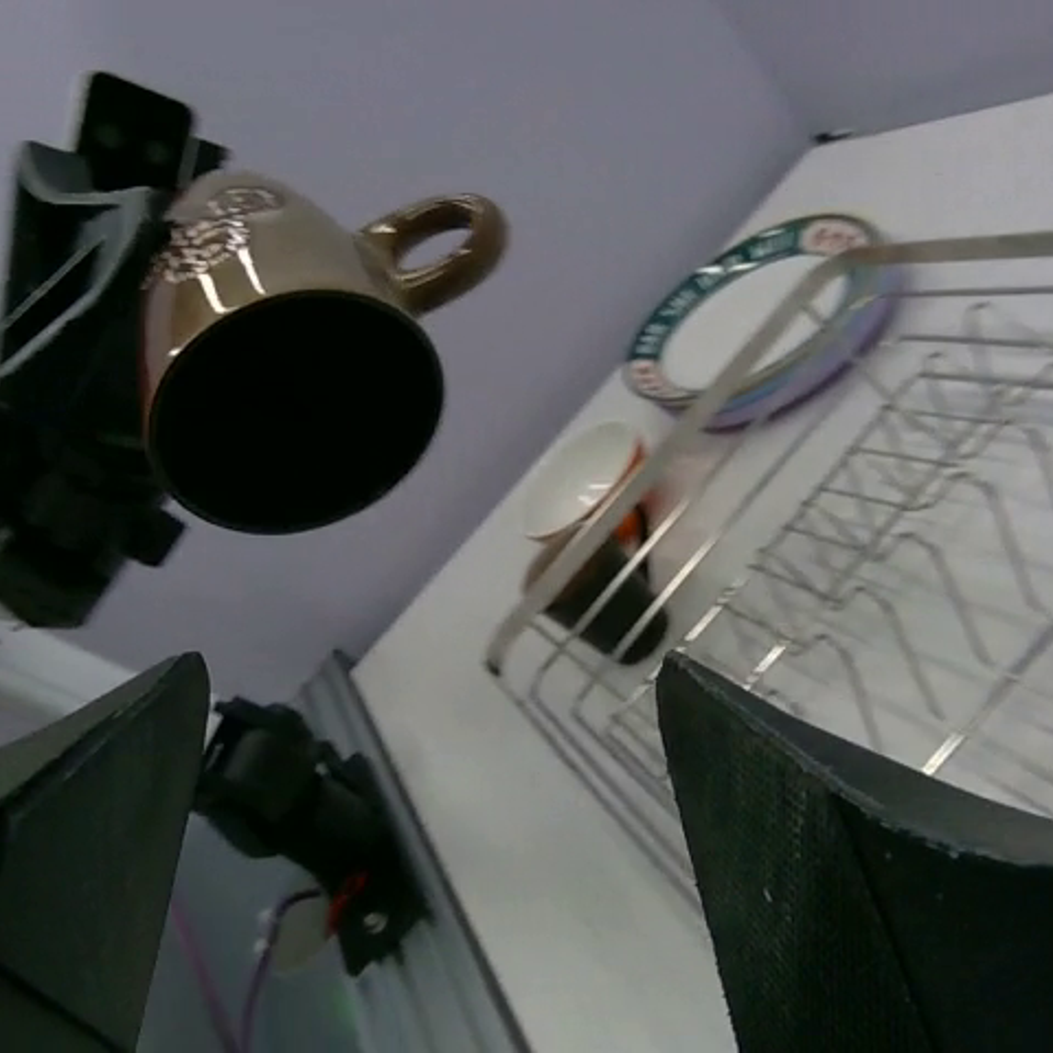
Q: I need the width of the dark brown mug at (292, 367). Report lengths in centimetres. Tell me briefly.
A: About 6.3 cm.
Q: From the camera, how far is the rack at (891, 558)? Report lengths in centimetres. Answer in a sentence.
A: I'd say 45.6 cm.
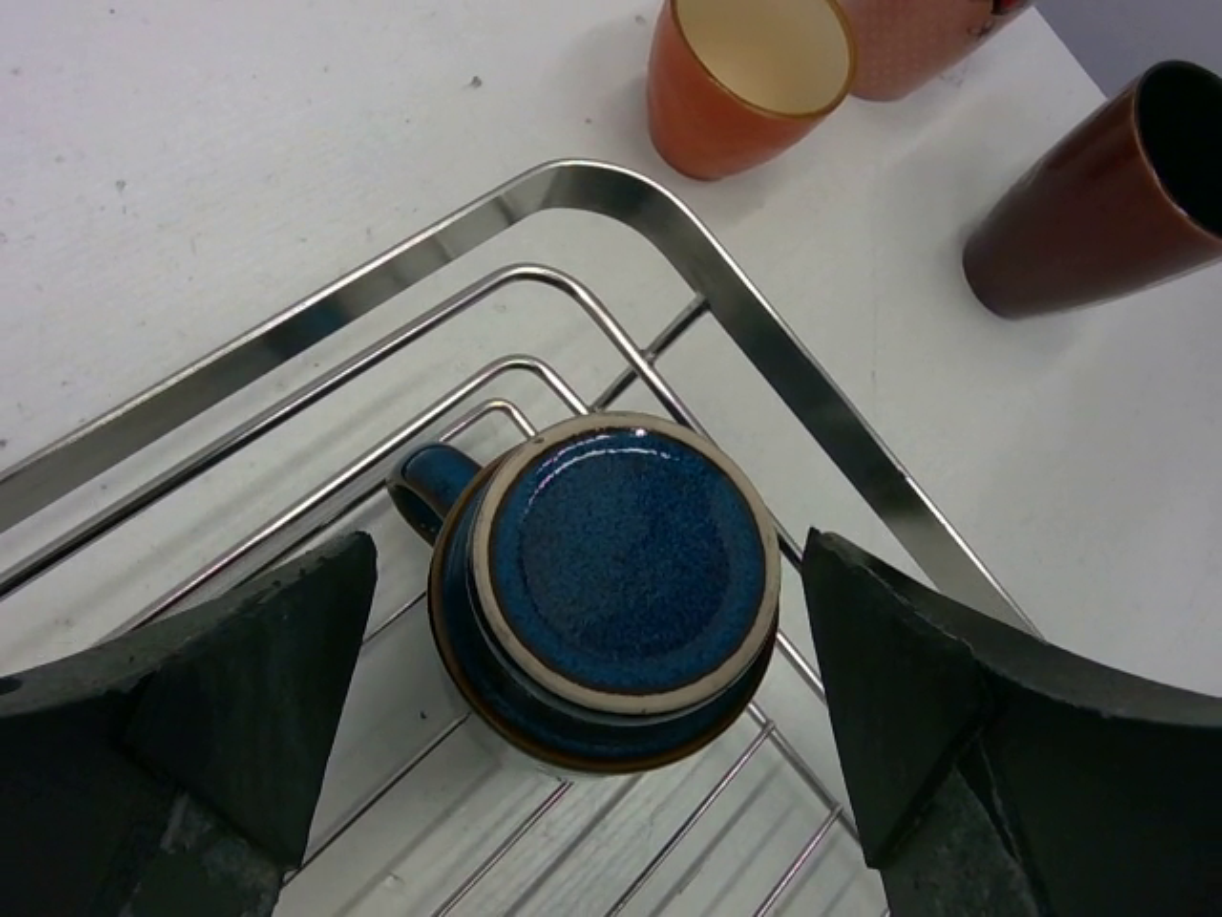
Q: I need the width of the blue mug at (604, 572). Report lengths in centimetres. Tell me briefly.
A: About 5.8 cm.
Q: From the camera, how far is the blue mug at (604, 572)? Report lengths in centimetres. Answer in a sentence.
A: I'd say 11.4 cm.
